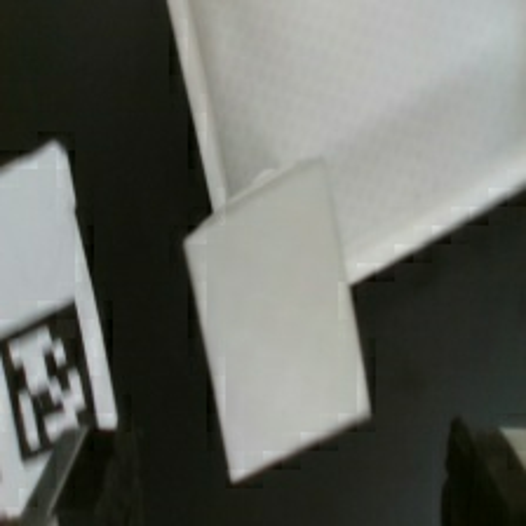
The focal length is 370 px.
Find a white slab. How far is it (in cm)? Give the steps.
Position in the image: (278, 318)
Opposite edges: (203, 334), (350, 305)
Span in pixels = sqrt((350 - 203)**2 + (334 - 305)**2) = 150 px
Physical span ~ 3.1 cm
Depth = focal length * physical span / span in pixels = 370 * 3.1 / 150 = 7.6 cm
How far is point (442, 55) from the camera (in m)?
0.20
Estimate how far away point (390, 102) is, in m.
0.20
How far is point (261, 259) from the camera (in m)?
0.08
